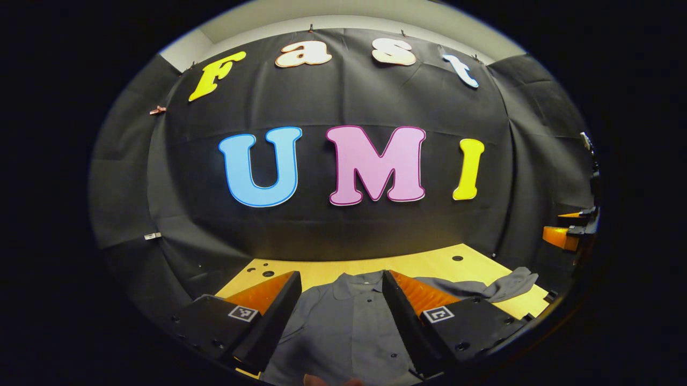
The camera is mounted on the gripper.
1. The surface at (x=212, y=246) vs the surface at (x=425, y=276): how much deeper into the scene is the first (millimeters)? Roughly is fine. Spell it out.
ninety-six millimetres
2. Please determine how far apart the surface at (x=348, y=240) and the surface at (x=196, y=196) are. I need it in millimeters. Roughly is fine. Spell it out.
seven hundred twenty-eight millimetres
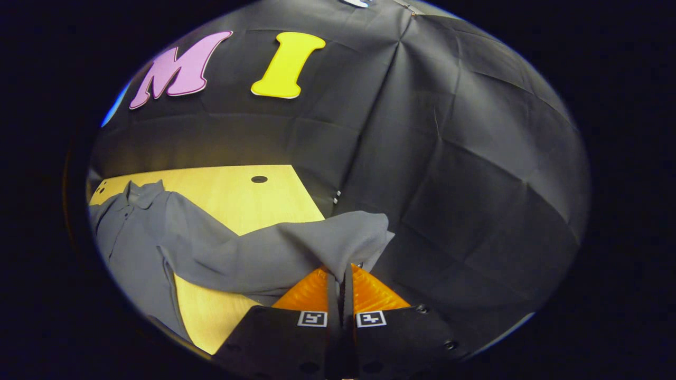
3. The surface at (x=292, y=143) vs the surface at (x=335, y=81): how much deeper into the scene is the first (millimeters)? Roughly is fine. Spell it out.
one hundred thirty-three millimetres
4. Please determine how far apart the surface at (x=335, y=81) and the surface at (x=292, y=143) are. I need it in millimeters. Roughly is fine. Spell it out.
three hundred twenty-one millimetres
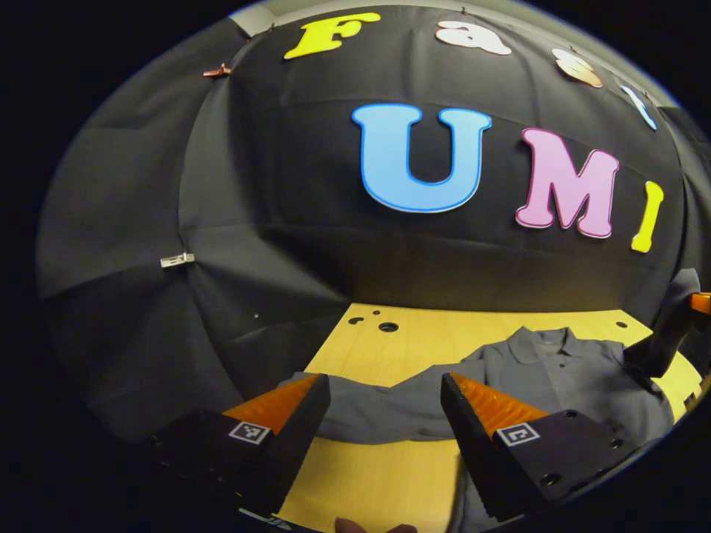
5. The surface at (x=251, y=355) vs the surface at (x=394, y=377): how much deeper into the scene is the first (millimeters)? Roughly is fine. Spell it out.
two hundred five millimetres
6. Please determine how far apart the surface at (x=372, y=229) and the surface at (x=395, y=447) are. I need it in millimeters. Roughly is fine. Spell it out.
five hundred forty-four millimetres
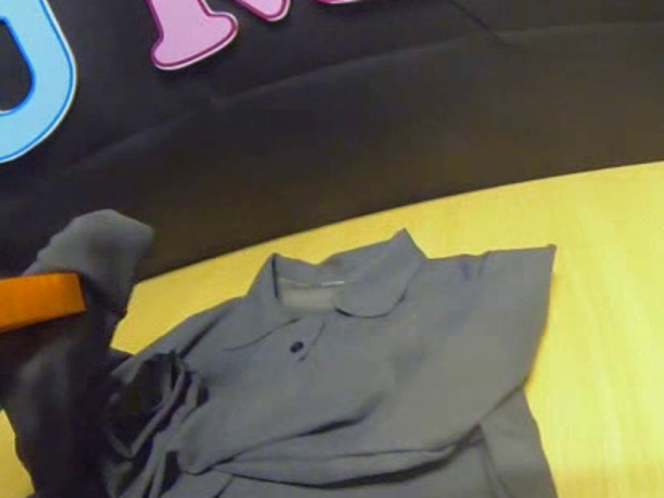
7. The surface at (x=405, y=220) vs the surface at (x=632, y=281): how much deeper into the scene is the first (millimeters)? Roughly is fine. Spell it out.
two hundred eighty millimetres
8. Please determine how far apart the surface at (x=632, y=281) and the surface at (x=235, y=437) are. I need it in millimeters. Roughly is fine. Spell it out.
three hundred thirty-eight millimetres
